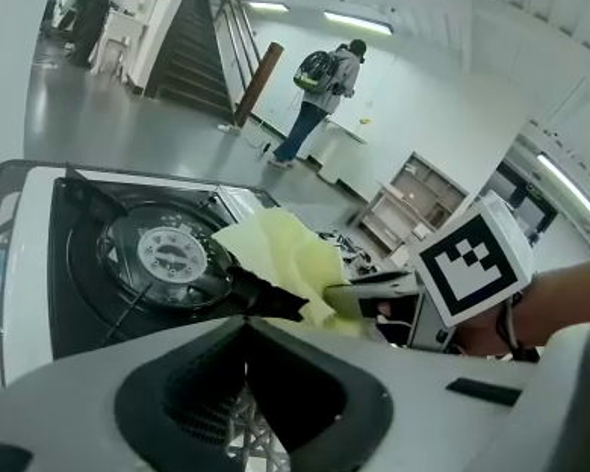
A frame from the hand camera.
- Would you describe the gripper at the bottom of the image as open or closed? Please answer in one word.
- Closed
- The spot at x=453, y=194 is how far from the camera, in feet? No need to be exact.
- The spot at x=453, y=194 sits about 9 feet away.
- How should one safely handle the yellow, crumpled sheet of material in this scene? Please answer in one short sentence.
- It should be grasped gently by a fold and kept well away from the burner in case it is hot.
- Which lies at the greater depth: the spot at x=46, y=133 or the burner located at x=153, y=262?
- The more distant is the spot at x=46, y=133.
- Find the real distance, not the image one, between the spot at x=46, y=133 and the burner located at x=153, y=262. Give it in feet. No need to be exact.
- 5 feet or so.
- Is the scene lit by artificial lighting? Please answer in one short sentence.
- Yes, fluorescent-style ceiling lights illuminate the room.
